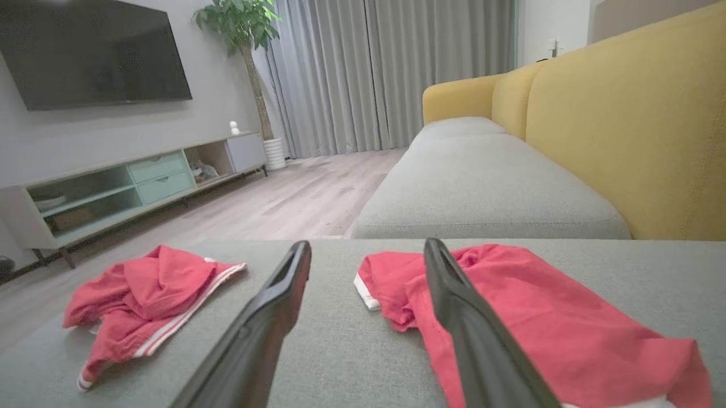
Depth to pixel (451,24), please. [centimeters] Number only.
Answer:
301
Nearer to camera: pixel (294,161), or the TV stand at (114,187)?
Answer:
TV stand at (114,187)
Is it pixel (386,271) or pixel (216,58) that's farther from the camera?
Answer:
pixel (216,58)
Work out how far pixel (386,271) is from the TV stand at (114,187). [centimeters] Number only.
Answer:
234
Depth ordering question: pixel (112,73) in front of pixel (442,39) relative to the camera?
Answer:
yes
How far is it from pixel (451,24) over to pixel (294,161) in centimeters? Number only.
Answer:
249
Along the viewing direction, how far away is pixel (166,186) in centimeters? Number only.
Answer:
203
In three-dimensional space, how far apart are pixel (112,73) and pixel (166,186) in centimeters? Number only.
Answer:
85
